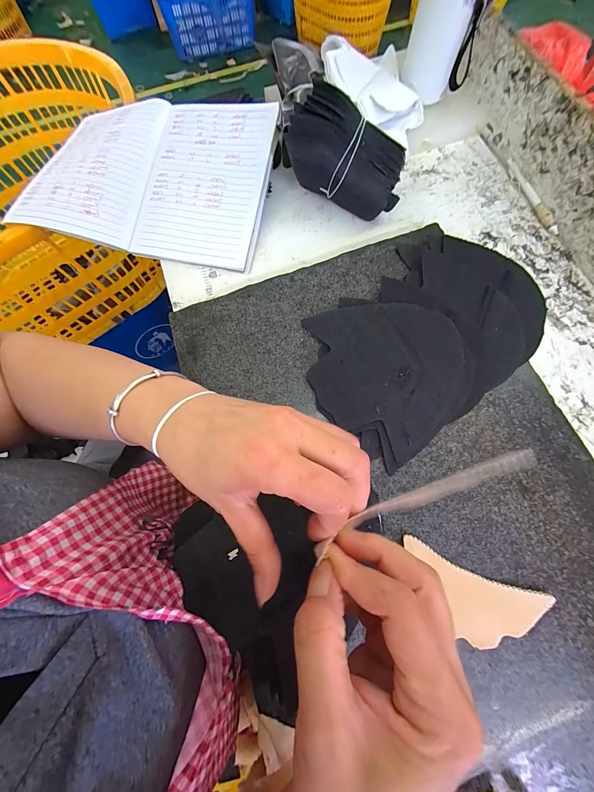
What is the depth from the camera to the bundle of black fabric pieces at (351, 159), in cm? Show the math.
Edge pixels: (294, 106), (397, 202)
Real size across the line of sight ≈ 18.4 cm
Size in the image = √((397 - 294)² + (202 - 106)²) = 141 px
Focal length ≈ 280 px
Depth = focal length · real size / size in the image = 280 · 18.4 / 141 = 36.5 cm
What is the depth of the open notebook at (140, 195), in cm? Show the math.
Edge pixels: (6, 212), (262, 212)
Real size across the line of sight ≈ 36.8 cm
Size in the image = 262 - 6 = 256 px
Depth = focal length · real size / size in the image = 280 · 36.8 / 256 = 40.2 cm
